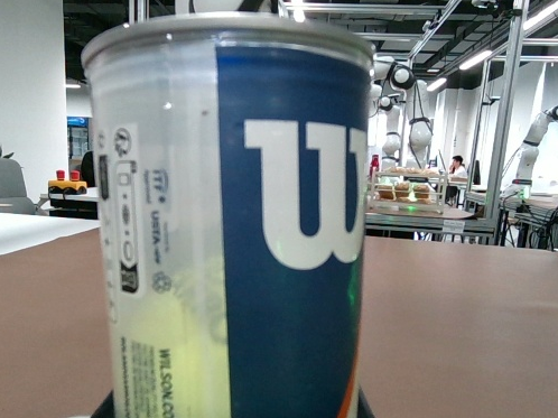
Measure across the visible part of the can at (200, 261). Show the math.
True size ≈ 5.9 cm
Endpoints: (104, 261), (361, 261)
Size in the image = 361 - 104 = 257 px
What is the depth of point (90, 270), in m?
0.695
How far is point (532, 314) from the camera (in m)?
0.586
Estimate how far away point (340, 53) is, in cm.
8.6
